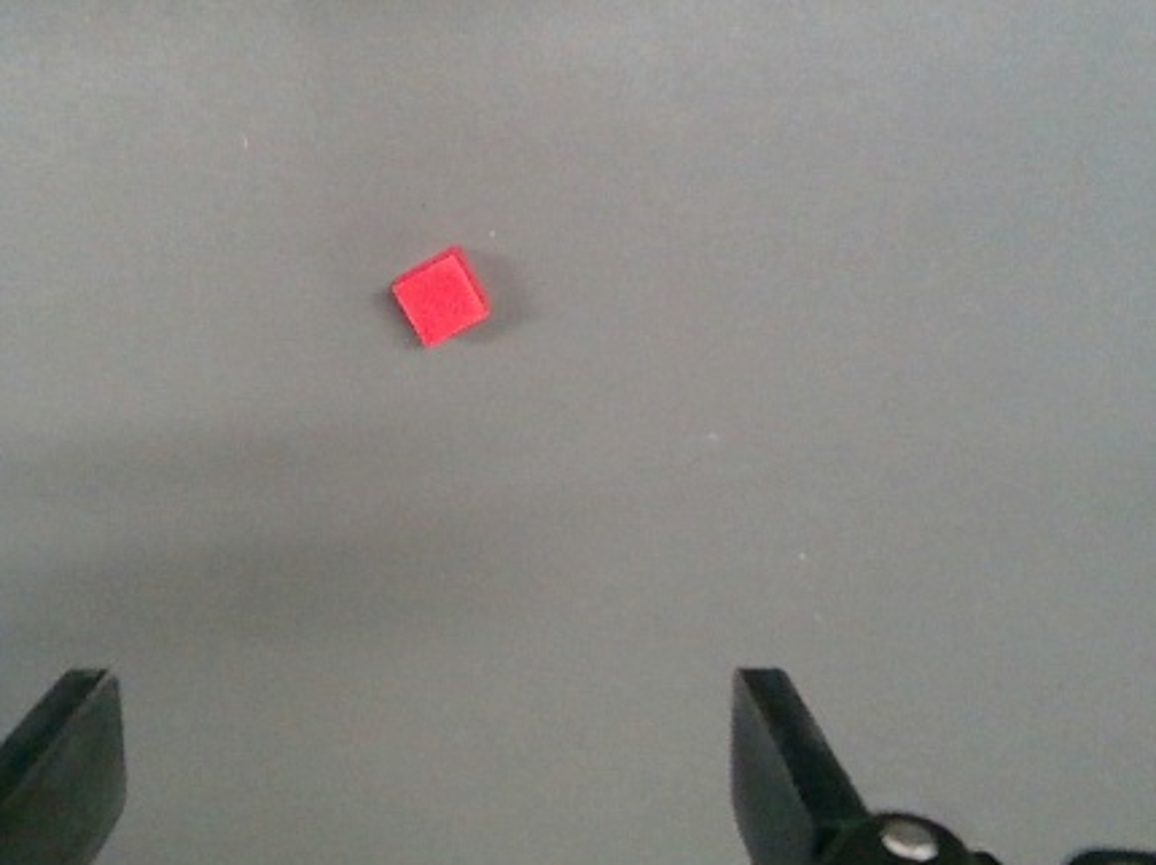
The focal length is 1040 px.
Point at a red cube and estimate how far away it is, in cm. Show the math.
Pixel: (442, 296)
Endpoints: (423, 264), (459, 330)
Apparent size = sqrt((459 - 423)**2 + (330 - 264)**2) = 75 px
True size ~ 3.9 cm
Depth = focal length * true size / apparent size = 1040 * 3.9 / 75 = 54.1 cm
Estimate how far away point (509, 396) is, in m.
0.559
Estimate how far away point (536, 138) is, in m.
0.534
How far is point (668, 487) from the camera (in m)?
0.568
